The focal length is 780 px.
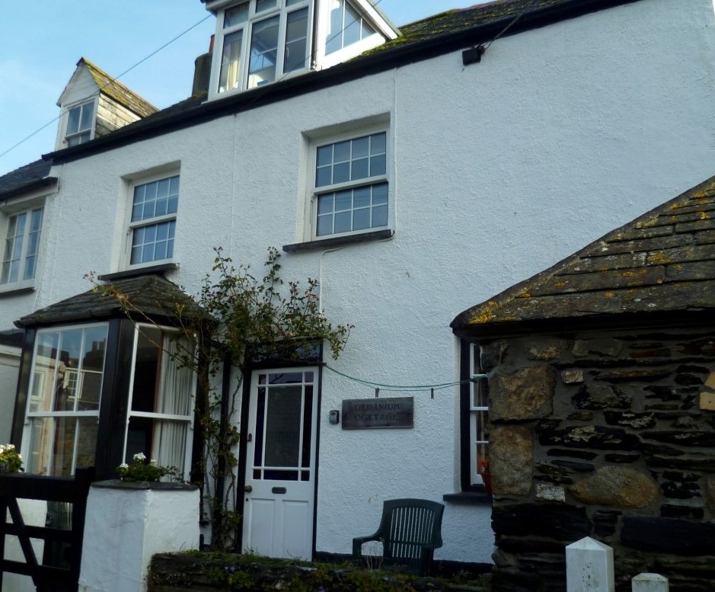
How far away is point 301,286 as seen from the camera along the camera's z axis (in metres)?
8.93

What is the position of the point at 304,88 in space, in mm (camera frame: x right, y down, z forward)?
(-666, -2588, 9755)

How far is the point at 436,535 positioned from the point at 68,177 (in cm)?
816

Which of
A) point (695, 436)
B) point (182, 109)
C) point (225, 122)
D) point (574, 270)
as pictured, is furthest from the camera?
point (182, 109)

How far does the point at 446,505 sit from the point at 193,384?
3504 mm

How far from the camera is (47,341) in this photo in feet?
30.7

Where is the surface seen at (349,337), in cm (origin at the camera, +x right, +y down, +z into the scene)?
(-8, 45, 841)

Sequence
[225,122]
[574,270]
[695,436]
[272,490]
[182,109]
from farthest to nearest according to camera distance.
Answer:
[182,109]
[225,122]
[272,490]
[574,270]
[695,436]

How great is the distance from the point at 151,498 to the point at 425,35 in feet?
23.1

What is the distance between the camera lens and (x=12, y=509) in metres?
6.62

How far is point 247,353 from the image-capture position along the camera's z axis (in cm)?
897

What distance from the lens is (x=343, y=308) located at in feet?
28.1

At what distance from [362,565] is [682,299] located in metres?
3.11

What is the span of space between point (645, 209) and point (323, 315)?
352 centimetres

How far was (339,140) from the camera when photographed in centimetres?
959

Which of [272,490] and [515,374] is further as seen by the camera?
[272,490]

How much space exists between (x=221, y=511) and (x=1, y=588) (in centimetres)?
256

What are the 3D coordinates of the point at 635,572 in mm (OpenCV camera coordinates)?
(1402, 1395, 3925)

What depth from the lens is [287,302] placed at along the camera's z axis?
893cm

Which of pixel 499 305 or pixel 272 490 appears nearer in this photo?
pixel 499 305

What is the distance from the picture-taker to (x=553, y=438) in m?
4.30

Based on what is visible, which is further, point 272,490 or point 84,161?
point 84,161

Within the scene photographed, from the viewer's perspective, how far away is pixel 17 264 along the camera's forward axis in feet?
40.6
